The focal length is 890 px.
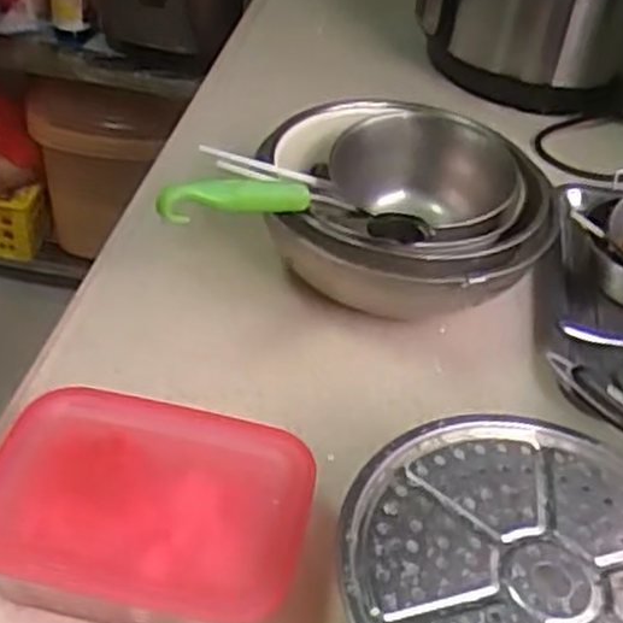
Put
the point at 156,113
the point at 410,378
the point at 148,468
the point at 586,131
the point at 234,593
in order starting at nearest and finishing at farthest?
1. the point at 234,593
2. the point at 148,468
3. the point at 410,378
4. the point at 586,131
5. the point at 156,113

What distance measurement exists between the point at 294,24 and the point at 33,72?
1.698ft

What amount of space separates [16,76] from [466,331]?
985mm

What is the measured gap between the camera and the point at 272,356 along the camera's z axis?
0.665 meters

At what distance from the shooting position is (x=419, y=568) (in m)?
0.429

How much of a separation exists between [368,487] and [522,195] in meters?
0.315

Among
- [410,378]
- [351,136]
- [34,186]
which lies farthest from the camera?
[34,186]

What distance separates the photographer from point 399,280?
61.8cm

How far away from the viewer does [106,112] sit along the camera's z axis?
1.451 m

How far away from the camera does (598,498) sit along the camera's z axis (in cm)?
48.5

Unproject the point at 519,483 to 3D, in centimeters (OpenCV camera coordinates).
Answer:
(11.4, 9.4, 48.5)

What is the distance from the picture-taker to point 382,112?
2.455ft

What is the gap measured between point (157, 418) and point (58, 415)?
0.191 feet

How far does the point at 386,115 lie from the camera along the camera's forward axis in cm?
74.7

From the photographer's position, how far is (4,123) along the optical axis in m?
1.480

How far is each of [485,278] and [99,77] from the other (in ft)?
3.212

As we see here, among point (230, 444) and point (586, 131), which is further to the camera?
point (586, 131)

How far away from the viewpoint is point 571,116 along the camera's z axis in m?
0.966

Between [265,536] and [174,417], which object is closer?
[265,536]

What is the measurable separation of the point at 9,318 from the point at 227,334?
3.777 feet

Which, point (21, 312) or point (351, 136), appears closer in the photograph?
point (351, 136)

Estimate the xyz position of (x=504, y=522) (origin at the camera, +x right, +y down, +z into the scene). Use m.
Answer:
(0.100, 0.109, 0.461)

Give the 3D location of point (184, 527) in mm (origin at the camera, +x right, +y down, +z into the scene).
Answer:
(-69, 117, 493)
